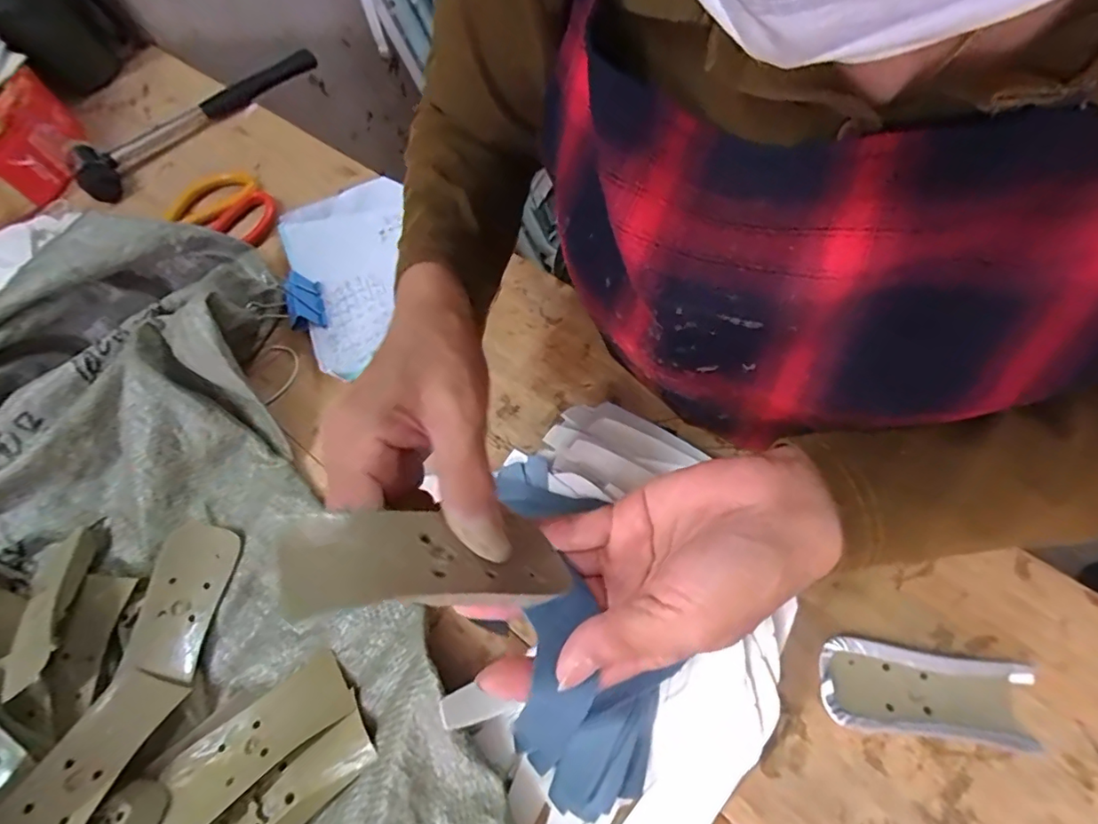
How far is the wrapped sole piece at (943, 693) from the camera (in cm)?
30.3
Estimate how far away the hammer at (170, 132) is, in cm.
57.3
